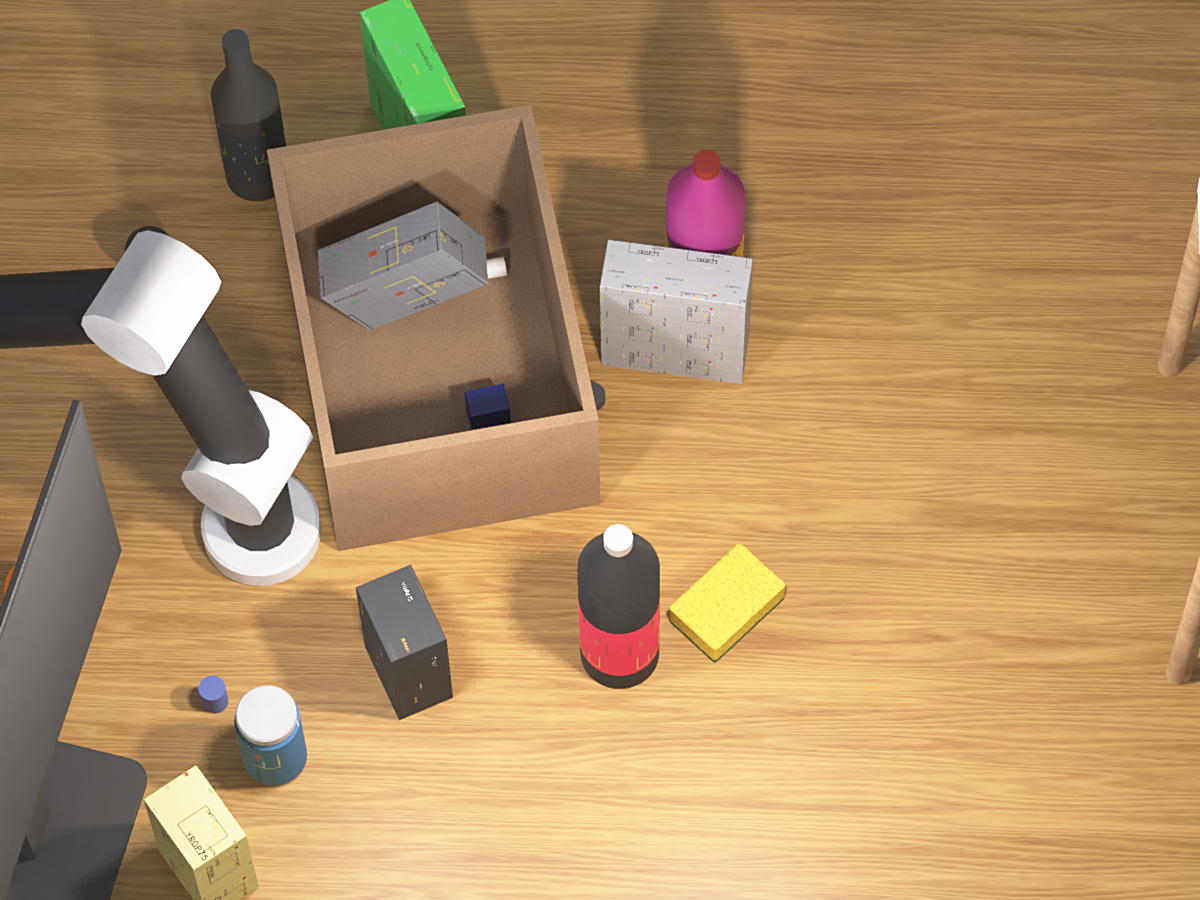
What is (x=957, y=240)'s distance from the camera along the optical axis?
4.886m

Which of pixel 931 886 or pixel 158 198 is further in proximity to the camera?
pixel 158 198

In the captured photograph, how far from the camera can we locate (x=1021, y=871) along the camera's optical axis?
4.554 m

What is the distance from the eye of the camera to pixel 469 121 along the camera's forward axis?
4708 millimetres

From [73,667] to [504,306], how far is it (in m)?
0.703

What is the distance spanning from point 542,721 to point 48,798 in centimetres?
54.6

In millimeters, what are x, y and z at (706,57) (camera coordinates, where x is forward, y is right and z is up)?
(4995, 126, 466)

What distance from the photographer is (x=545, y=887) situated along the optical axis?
4.551 meters

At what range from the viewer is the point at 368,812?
4.591m

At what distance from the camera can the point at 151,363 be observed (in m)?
4.298

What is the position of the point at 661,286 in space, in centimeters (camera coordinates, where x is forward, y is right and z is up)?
(464.4, 6.8, 18.1)

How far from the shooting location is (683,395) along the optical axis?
15.761 feet

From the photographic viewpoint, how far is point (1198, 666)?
4.654m

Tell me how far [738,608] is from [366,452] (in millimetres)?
454

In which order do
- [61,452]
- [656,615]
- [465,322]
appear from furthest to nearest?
[465,322]
[656,615]
[61,452]

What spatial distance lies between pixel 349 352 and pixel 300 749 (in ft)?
1.687

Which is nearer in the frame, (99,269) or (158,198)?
(99,269)
